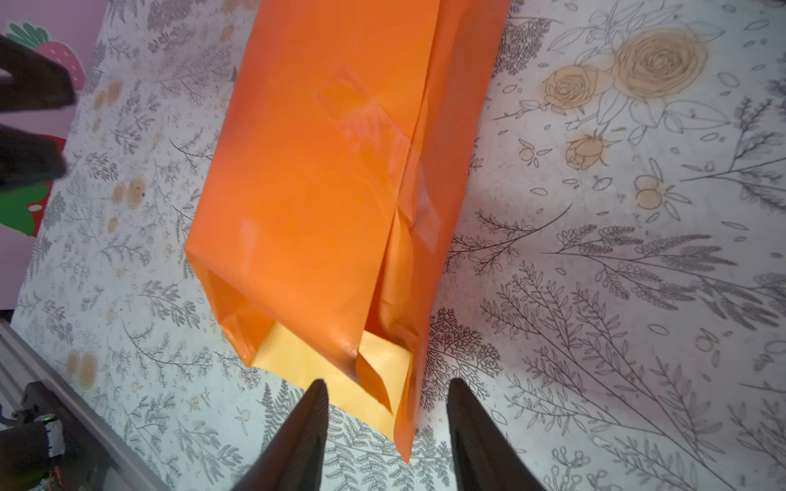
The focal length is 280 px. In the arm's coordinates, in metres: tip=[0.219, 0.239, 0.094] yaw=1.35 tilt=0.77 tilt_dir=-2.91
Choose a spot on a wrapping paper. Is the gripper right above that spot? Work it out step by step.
Wrapping paper: at (667, 416)
Where the gripper would land: (442, 356)
Error right in the picture ≈ 0.105 m
Error up in the picture ≈ -0.017 m
Picture right, in the arm's axes = (cos(yaw), sin(yaw)) = (cos(1.35), sin(1.35)) = (0.219, 0.976)
Picture up, in the arm's axes = (-sin(yaw), cos(yaw)) = (-0.976, 0.219)
Move = error right × picture right + error up × picture up = 0.105 × (0.219, 0.976) + (-0.017) × (-0.976, 0.219) = (0.040, 0.099) m
Goal = tip + move = (0.219, 0.239) + (0.040, 0.099) = (0.259, 0.338) m
Distance to move = √(0.040² + 0.099²) = 0.107 m
Lined up (within 0.02 m)? 0.107 ≥ 0.02, so no
